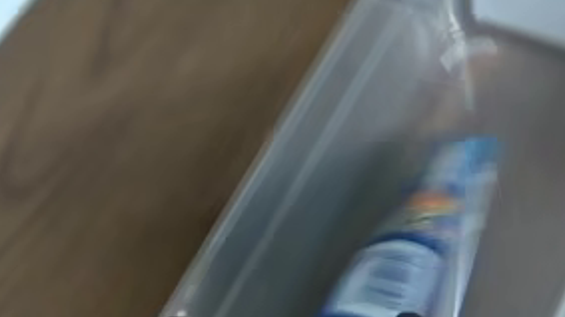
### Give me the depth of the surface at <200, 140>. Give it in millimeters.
404mm

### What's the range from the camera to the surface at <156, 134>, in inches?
16in

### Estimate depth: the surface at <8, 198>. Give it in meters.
0.43m

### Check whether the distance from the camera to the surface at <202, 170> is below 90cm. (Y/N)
Y

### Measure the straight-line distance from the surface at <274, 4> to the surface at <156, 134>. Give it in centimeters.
12cm

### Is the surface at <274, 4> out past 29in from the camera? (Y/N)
N

